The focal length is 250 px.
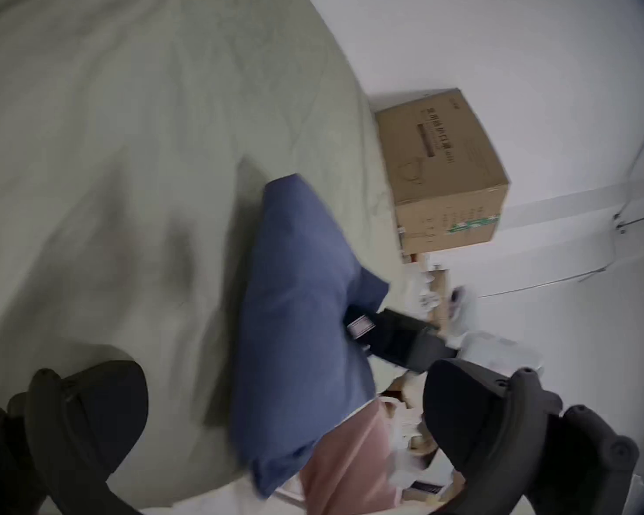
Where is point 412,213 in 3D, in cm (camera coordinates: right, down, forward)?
(37.2, -17.6, 97.5)

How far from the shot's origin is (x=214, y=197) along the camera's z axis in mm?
139

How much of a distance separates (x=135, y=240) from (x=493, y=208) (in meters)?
1.168

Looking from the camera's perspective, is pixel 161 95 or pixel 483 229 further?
pixel 483 229

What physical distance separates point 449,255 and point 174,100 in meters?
2.341

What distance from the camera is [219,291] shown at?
0.445 ft

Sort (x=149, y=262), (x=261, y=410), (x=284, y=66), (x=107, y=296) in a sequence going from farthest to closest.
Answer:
(x=284, y=66), (x=261, y=410), (x=149, y=262), (x=107, y=296)

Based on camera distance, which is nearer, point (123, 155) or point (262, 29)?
point (123, 155)

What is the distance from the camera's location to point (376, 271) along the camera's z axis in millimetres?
502

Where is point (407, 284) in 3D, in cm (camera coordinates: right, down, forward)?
(33.0, 10.3, 92.8)

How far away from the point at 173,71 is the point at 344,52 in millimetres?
1071

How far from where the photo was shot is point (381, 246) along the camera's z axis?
0.594m

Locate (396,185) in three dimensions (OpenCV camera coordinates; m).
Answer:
(0.311, -0.288, 0.968)

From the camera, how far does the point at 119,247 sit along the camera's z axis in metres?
0.083

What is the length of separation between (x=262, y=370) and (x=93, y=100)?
0.169m

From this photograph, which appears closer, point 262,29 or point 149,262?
point 149,262

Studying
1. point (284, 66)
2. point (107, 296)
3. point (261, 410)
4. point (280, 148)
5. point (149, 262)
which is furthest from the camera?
point (284, 66)

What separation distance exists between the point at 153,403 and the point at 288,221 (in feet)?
0.410

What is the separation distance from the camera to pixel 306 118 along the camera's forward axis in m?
0.289

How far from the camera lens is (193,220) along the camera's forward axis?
0.123m

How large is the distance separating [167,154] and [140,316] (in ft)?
0.281

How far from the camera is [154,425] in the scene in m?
0.082

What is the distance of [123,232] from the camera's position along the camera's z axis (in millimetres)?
85
